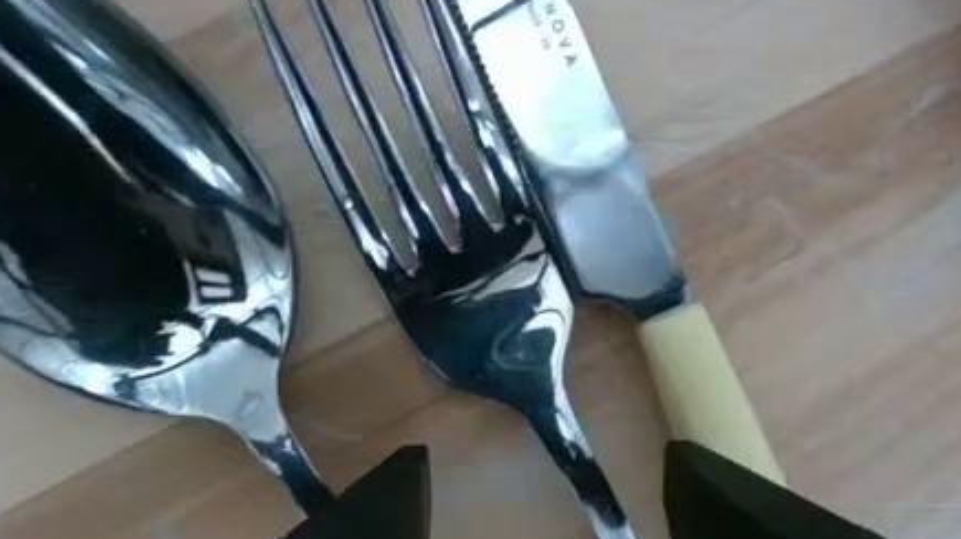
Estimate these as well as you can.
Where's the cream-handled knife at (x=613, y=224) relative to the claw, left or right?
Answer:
My answer: right.
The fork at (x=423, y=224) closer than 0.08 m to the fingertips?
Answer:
Yes
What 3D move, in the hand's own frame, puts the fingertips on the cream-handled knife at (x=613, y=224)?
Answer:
Go 0.011 m right, 0.035 m up and 0.011 m forward.
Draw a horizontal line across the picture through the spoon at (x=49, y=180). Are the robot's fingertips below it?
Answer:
Yes.
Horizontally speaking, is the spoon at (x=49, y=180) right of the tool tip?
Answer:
No
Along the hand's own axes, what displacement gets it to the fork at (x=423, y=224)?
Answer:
The TCP reaches the fork at (x=423, y=224) after a tool-frame translation of 0.018 m left, 0.036 m up and 0.009 m forward.
